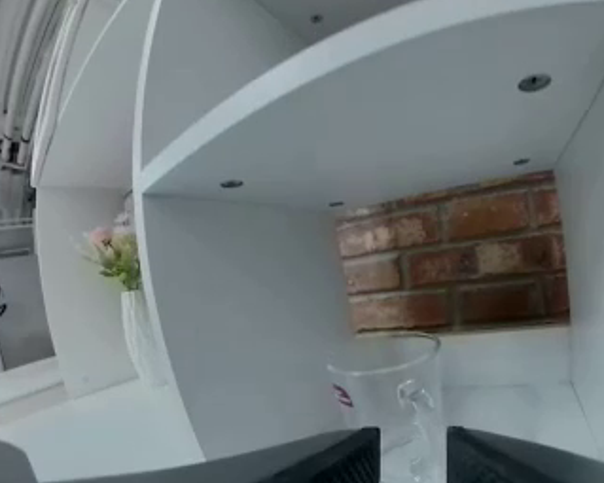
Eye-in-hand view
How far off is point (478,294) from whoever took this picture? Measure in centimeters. 32.9
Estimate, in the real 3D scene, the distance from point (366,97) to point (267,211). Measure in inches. 6.8
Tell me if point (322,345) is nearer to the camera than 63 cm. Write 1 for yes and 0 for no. 1
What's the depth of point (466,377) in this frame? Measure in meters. 0.266
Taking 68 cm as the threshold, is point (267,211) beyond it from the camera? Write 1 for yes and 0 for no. 0
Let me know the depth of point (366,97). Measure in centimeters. 11.8
